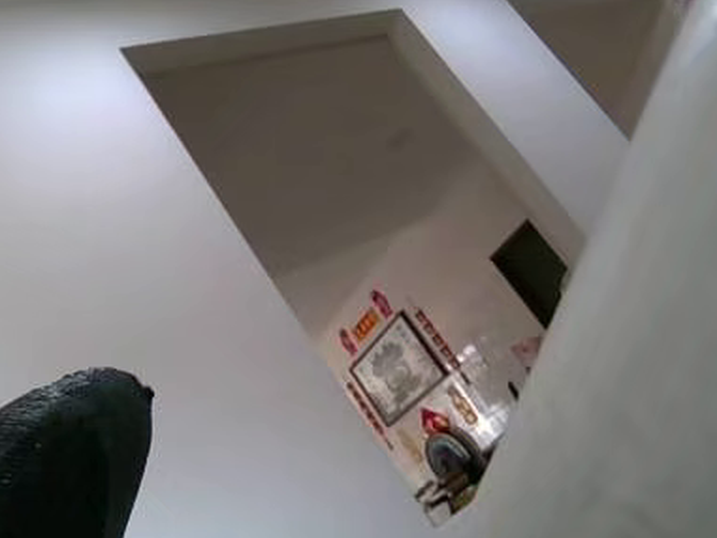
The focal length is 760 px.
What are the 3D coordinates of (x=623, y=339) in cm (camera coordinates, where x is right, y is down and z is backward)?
(3.1, 0.8, -9.0)

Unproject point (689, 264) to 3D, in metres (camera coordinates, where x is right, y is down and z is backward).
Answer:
(0.037, -0.001, -0.086)

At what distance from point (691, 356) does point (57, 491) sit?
0.221 feet

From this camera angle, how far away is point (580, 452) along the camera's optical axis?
90mm

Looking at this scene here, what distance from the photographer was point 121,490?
86mm

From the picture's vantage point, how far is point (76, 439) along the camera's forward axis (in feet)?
0.257

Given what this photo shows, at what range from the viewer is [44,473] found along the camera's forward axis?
7.3cm

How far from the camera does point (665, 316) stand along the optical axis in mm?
86

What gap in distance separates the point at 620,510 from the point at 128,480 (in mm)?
57

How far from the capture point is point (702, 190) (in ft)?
0.295

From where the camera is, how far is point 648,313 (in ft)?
0.288

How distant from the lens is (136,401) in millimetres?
93

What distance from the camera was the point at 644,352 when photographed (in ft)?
0.285

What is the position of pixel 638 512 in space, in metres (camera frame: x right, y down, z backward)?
(0.030, 0.026, -0.082)
